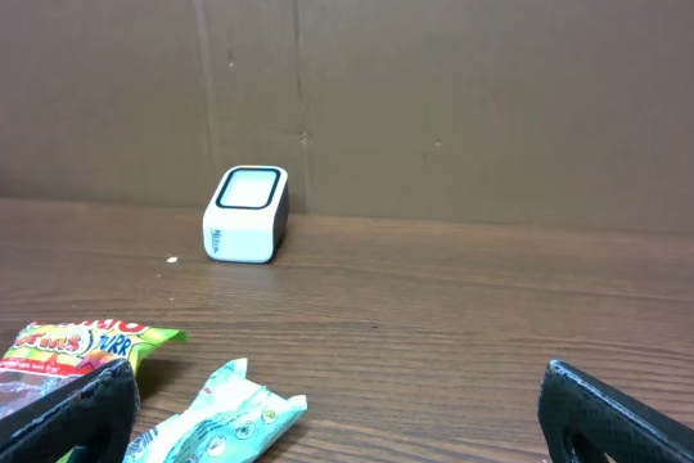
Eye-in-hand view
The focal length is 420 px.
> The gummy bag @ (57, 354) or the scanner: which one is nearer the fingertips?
the gummy bag
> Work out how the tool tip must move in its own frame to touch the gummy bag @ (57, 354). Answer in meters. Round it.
0.21 m left, 0.14 m down, 0.17 m forward
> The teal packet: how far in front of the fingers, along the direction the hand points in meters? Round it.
0.11 m
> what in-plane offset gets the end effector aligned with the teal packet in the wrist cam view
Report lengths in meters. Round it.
0.07 m left, 0.14 m down
